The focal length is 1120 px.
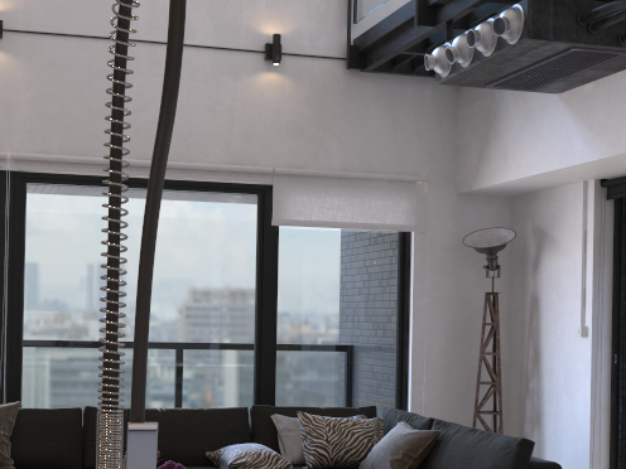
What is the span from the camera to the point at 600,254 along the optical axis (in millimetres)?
6562

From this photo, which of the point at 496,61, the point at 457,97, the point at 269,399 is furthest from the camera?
the point at 457,97

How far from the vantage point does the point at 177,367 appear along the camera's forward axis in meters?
6.84

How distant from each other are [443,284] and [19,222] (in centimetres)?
273

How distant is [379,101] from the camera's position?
7.29m

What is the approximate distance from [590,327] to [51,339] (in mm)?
3168

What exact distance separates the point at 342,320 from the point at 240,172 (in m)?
1.17

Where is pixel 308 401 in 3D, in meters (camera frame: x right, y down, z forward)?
(-0.03, 1.07, 7.09)

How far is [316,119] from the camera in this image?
7.15 metres

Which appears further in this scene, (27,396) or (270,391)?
(270,391)

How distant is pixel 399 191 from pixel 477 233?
570 millimetres

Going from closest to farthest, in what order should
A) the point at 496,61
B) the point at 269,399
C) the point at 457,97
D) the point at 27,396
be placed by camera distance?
the point at 496,61 < the point at 27,396 < the point at 269,399 < the point at 457,97

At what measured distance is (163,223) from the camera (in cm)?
688

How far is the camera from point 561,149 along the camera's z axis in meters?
6.19

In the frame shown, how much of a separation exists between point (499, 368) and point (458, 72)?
214 centimetres

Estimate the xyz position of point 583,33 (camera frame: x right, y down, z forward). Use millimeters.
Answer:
(1212, -899, 5195)

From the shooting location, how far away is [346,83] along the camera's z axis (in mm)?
7231

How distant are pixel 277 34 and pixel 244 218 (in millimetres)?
1149

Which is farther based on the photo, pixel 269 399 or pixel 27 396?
pixel 269 399

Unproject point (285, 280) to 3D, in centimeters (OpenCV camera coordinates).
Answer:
(-17, 29, 710)

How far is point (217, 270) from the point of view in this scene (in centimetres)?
697

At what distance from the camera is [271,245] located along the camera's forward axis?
23.1ft

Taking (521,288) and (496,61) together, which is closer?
(496,61)
